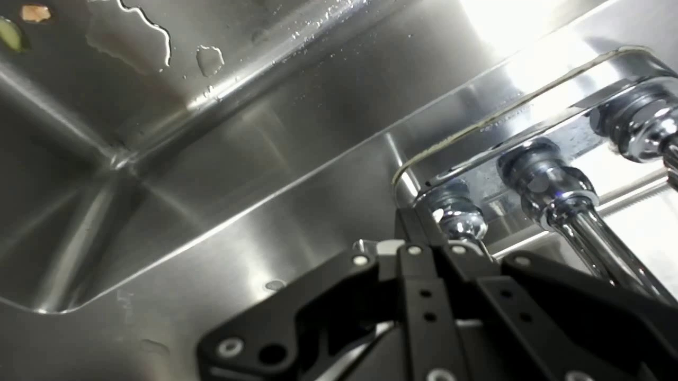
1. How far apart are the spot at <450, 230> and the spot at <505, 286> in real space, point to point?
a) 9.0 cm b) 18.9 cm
a) 9.0 cm
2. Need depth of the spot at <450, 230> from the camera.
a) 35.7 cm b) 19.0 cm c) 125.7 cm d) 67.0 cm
b) 19.0 cm
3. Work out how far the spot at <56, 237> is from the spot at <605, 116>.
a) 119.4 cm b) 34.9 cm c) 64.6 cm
b) 34.9 cm
